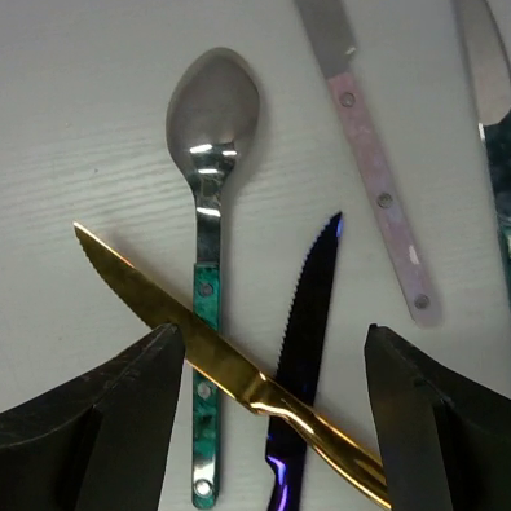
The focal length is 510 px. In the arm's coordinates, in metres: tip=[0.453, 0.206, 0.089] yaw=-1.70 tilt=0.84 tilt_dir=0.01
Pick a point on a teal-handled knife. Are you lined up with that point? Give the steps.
Teal-handled knife: at (487, 61)
Where the gripper would land if lowered vertically: (300, 308)
Error right in the image: about 0.079 m
Error up in the image: about 0.105 m
Image right, in the arm's axes = (cos(yaw), sin(yaw)) = (cos(-1.70), sin(-1.70)) = (-0.129, -0.992)
Image up, in the arm's axes = (-sin(yaw), cos(yaw)) = (0.992, -0.129)
Move = error right * image right + error up * image up = 0.079 * (-0.129, -0.992) + 0.105 * (0.992, -0.129) = (0.094, -0.092) m
Target = tip + move = (0.453, 0.206) + (0.094, -0.092) = (0.547, 0.114) m
Length of the move = sqrt(0.094^2 + (-0.092)^2) = 0.132 m
Lined up (within 0.02 m)? 0.132 >= 0.02, so no
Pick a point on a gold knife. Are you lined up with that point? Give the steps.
Gold knife: at (211, 355)
Where the gripper would land if lowered vertically: (300, 308)
Error right in the image: about -0.040 m
Error up in the image: about -0.020 m
Image right, in the arm's axes = (cos(yaw), sin(yaw)) = (cos(-1.70), sin(-1.70)) = (-0.129, -0.992)
Image up, in the arm's axes = (-sin(yaw), cos(yaw)) = (0.992, -0.129)
Move = error right * image right + error up * image up = -0.040 * (-0.129, -0.992) + (-0.020) * (0.992, -0.129) = (-0.015, 0.042) m
Target = tip + move = (0.453, 0.206) + (-0.015, 0.042) = (0.438, 0.248) m
Length of the move = sqrt((-0.015)^2 + 0.042^2) = 0.045 m
Lined up (within 0.02 m)? 0.045 >= 0.02, so no
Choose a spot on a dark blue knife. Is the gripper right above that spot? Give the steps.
Dark blue knife: at (303, 346)
Where the gripper would land if lowered vertically: (300, 308)
Error right in the image: about 0.001 m
Error up in the image: about -0.017 m
Image right, in the arm's axes = (cos(yaw), sin(yaw)) = (cos(-1.70), sin(-1.70)) = (-0.129, -0.992)
Image up, in the arm's axes = (-sin(yaw), cos(yaw)) = (0.992, -0.129)
Move = error right * image right + error up * image up = 0.001 * (-0.129, -0.992) + (-0.017) * (0.992, -0.129) = (-0.017, 0.001) m
Target = tip + move = (0.453, 0.206) + (-0.017, 0.001) = (0.436, 0.207) m
Length of the move = sqrt((-0.017)^2 + 0.001^2) = 0.017 m
Lined up (within 0.02 m)? 0.017 < 0.02, so yes
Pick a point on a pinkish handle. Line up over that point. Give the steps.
Pinkish handle: at (386, 202)
Where the gripper would land if lowered vertically: (300, 308)
Error right in the image: about 0.037 m
Error up in the image: about 0.046 m
Image right, in the arm's axes = (cos(yaw), sin(yaw)) = (cos(-1.70), sin(-1.70)) = (-0.129, -0.992)
Image up, in the arm's axes = (-sin(yaw), cos(yaw)) = (0.992, -0.129)
Move = error right * image right + error up * image up = 0.037 * (-0.129, -0.992) + 0.046 * (0.992, -0.129) = (0.041, -0.043) m
Target = tip + move = (0.453, 0.206) + (0.041, -0.043) = (0.494, 0.163) m
Length of the move = sqrt(0.041^2 + (-0.043)^2) = 0.059 m
Lined up before the move (within 0.02 m)? 0.059 >= 0.02, so no
